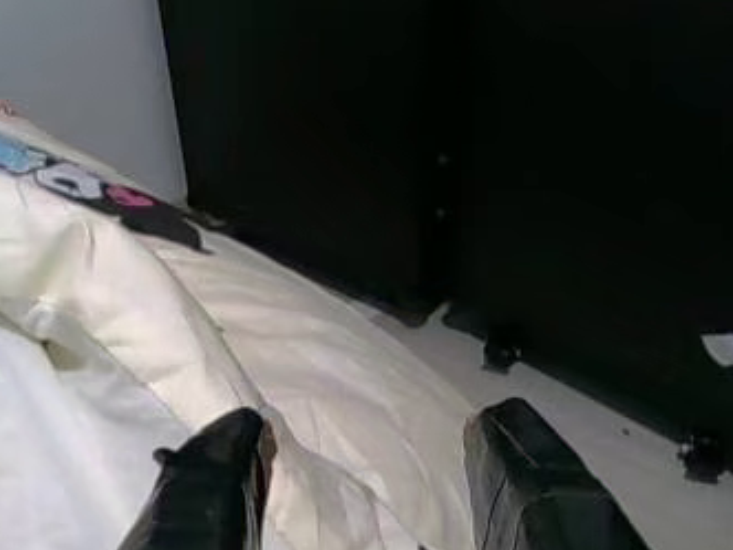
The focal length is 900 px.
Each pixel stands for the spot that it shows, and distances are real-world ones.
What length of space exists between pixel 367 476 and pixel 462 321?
87.1cm

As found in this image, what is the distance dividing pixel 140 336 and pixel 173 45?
39.49 inches

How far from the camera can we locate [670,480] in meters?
1.082

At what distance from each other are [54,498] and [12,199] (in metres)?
0.132

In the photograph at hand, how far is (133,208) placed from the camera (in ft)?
2.282

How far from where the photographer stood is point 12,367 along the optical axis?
382mm

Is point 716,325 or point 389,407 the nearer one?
point 389,407

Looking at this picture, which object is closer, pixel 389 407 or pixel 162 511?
pixel 162 511

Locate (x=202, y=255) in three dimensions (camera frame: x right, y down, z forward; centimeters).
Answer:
(-11.8, -1.4, 63.6)

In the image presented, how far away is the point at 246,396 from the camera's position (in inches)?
14.23

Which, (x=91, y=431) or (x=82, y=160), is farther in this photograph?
(x=82, y=160)

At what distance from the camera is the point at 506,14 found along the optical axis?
0.962 metres

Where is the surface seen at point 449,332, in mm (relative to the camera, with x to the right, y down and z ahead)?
(117, 83, 1302)

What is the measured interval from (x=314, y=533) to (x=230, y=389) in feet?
0.216

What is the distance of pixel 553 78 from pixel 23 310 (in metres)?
0.705

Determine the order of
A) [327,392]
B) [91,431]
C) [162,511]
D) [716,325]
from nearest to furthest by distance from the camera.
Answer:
[162,511], [91,431], [327,392], [716,325]

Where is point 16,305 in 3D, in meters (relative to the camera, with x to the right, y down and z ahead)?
(-0.155, 0.013, 0.385)

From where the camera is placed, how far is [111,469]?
360 mm

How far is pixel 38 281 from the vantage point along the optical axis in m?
0.380

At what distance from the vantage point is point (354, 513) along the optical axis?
371 mm

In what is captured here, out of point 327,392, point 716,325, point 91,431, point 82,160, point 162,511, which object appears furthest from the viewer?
point 716,325

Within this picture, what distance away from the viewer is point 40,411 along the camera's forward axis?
372 millimetres

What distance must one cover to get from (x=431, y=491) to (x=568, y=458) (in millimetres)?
364
